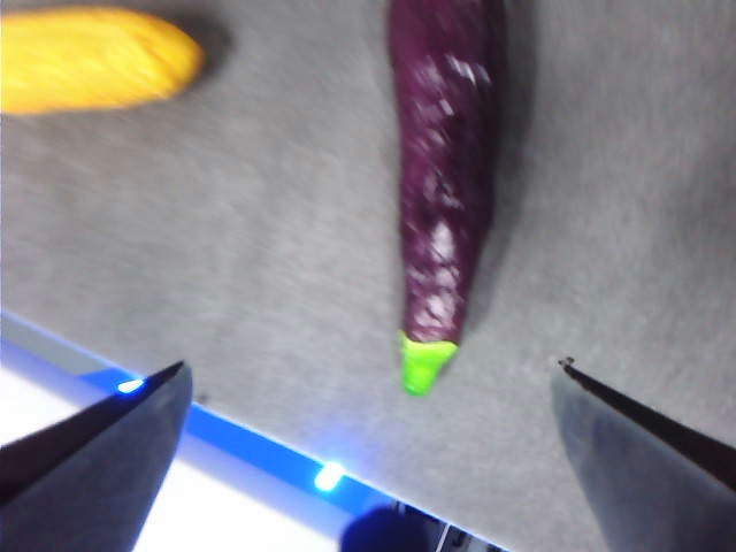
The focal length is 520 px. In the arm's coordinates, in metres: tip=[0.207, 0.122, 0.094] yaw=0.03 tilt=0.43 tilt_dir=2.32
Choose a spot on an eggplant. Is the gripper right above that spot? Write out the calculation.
Eggplant: at (445, 43)
Going straight down, the gripper lands at: (431, 330)
Gap right in the picture ≈ 0.007 m
Gap up in the picture ≈ 0.103 m
Picture right, in the arm's axes = (cos(yaw), sin(yaw)) = (cos(0.03), sin(0.03)) = (1.000, 0.030)
Picture up, in the arm's axes = (-sin(yaw), cos(yaw)) = (-0.030, 1.000)
Move = gap right × picture right + gap up × picture up = 0.007 × (1.000, 0.030) + 0.103 × (-0.030, 1.000) = (0.004, 0.103) m
New position = tip + move = (0.207, 0.122) + (0.004, 0.103) = (0.211, 0.225) m
Distance to move = √(0.004² + 0.103²) = 0.103 m
Lined up (within 0.02 m)? 0.103 ≥ 0.02, so no
